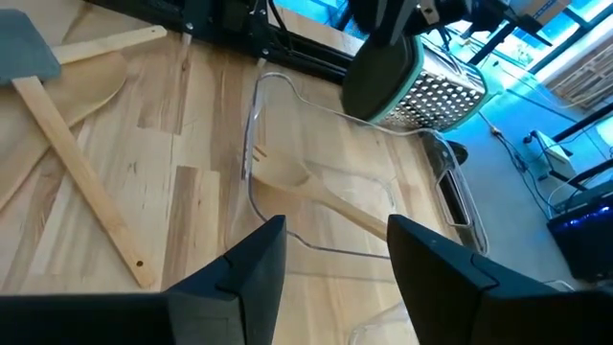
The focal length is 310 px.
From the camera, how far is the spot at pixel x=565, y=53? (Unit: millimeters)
It's 4132 mm away.
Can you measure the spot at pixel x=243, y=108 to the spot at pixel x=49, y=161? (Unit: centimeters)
I'd say 21.1 cm.
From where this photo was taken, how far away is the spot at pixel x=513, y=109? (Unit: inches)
137.4 in or so.
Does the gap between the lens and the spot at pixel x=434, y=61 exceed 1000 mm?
No.
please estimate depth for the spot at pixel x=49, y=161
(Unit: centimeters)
Depth: 26.4 cm.
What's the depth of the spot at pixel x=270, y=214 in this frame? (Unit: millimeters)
The spot at pixel x=270, y=214 sits about 340 mm away.
